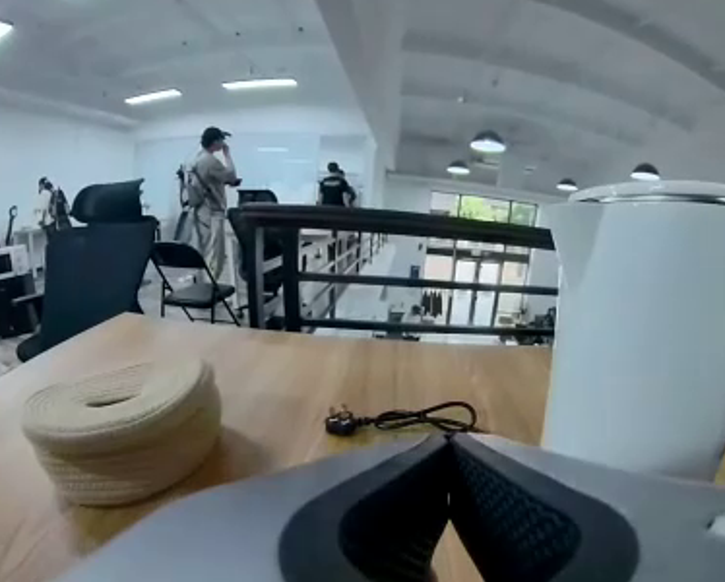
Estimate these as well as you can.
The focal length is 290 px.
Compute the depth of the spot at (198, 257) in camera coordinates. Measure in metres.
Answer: 1.780 metres
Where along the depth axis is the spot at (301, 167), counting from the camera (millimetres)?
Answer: 5200 millimetres
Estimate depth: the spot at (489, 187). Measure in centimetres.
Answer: 631.4 centimetres
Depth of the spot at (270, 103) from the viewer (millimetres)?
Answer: 4583 millimetres
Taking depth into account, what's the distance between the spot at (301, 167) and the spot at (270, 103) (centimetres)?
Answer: 122.4 centimetres
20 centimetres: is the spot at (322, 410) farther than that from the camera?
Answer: yes
